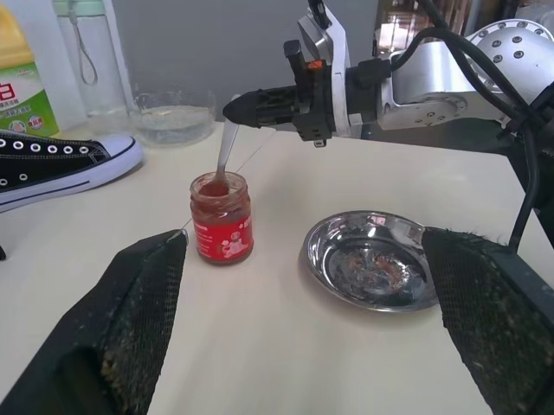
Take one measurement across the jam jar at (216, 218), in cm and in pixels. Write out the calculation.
Actual span ≈ 5.2 cm
Endpoints: (193, 220), (250, 216)
Span in the image = √((250 − 193)² + (220 − 216)²) = 57 px
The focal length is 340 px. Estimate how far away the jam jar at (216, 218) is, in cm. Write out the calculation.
Depth = focal length × actual span / span in the image = 340 × 5.2 / 57 = 31.0 cm
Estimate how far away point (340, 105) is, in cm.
25.7
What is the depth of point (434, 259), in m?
0.10
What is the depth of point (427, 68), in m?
0.24
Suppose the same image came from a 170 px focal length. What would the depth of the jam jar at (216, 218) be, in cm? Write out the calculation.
Depth = focal length × actual span / span in the image = 170 × 5.2 / 57 = 15.5 cm
